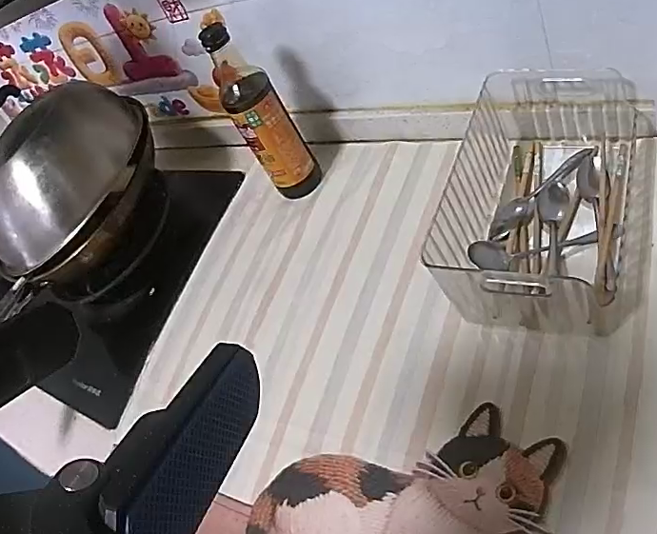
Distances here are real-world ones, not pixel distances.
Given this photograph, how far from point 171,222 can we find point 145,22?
28.4cm

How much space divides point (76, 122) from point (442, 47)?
45.7cm

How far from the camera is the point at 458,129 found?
682 mm

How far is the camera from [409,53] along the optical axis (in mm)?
629

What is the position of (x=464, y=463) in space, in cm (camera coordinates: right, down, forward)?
(10.5, 16.7, 47.1)

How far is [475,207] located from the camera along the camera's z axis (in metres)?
0.567

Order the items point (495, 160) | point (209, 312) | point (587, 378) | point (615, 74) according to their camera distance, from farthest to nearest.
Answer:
point (209, 312)
point (495, 160)
point (615, 74)
point (587, 378)

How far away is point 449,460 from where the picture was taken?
0.479m

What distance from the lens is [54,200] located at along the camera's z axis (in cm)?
65.4

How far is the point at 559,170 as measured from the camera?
590 millimetres

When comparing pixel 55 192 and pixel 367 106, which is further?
pixel 367 106

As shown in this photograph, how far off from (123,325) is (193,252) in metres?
0.138

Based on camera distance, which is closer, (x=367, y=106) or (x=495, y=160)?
(x=495, y=160)

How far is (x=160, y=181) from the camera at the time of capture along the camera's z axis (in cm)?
79.7

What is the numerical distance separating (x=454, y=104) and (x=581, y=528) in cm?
48.5

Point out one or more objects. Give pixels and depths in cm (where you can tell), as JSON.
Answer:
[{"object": "clear plastic tray", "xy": [449, 242]}, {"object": "cat-shaped mat", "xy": [407, 508], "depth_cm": 47.0}]

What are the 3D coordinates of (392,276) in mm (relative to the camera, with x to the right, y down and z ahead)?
(67, 10, 620)

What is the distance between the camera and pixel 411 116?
0.698 metres
